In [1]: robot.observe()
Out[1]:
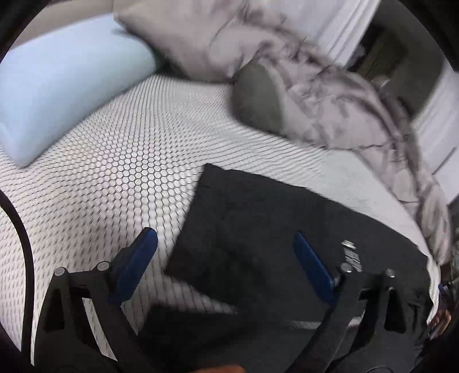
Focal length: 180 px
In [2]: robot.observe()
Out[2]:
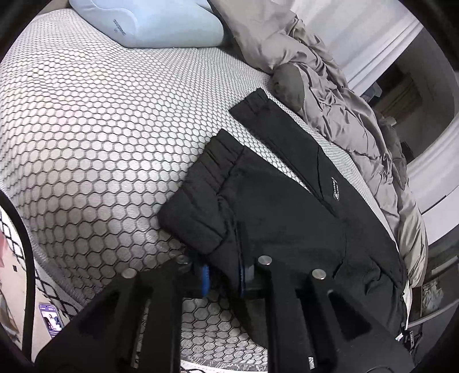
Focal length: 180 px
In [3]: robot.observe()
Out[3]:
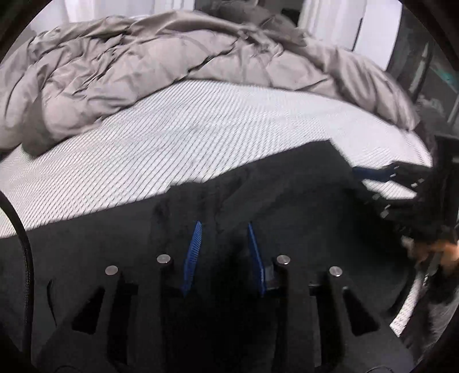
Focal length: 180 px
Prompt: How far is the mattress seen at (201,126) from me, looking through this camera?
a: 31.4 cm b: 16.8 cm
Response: a

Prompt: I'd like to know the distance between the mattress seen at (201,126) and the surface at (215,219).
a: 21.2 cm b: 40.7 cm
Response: a

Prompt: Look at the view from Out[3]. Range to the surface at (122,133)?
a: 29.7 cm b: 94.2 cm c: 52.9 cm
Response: a

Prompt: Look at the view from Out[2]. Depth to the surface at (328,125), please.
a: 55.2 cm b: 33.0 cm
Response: a

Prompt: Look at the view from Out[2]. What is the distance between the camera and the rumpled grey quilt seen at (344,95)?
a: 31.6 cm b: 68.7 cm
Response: b

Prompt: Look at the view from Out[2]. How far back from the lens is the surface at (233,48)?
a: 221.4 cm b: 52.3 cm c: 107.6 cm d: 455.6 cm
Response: b

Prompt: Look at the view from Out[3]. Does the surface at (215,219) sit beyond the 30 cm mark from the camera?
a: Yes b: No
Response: b

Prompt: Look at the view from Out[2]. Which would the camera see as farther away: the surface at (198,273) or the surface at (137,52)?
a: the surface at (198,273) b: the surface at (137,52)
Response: b

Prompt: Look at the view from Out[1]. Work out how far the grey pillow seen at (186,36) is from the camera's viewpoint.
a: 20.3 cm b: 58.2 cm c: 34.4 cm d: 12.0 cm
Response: c

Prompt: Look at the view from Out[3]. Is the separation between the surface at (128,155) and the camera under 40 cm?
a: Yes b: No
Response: a

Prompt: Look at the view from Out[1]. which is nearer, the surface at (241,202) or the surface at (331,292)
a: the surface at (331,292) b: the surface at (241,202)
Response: a

